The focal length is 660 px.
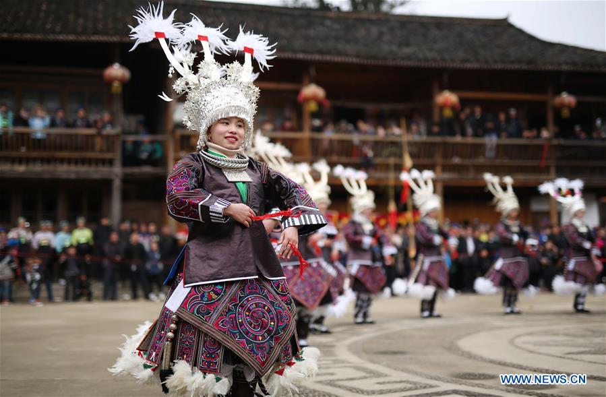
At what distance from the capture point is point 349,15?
24672mm

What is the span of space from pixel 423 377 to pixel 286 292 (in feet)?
7.57

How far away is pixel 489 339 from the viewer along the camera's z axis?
835 cm

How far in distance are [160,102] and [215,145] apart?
19.2 meters

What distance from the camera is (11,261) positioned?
14.6 metres

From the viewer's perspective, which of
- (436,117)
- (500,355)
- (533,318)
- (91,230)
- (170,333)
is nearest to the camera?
(170,333)

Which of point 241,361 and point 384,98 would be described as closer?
point 241,361

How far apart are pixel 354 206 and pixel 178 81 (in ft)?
24.5

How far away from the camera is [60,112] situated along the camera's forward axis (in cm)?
1853

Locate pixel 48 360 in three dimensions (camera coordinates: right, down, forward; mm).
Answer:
(-2585, 1641, 6684)

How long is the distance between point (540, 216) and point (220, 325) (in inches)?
855

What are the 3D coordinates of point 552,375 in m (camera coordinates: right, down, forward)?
(2.15, 1.52, 5.69)

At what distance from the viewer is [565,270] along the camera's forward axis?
11883 mm

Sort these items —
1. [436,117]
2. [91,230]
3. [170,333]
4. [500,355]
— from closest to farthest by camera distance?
[170,333], [500,355], [91,230], [436,117]

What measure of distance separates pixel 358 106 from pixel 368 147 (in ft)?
8.70

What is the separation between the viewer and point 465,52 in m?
22.5

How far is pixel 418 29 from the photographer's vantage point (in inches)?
968

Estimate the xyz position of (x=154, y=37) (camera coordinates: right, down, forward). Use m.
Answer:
(-0.95, -1.03, 4.21)

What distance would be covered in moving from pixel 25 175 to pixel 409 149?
11287 mm

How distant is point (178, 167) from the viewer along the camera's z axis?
389 cm

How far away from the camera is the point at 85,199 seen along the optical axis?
1998cm

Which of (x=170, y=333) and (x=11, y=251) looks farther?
(x=11, y=251)

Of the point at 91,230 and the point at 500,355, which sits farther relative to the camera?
the point at 91,230
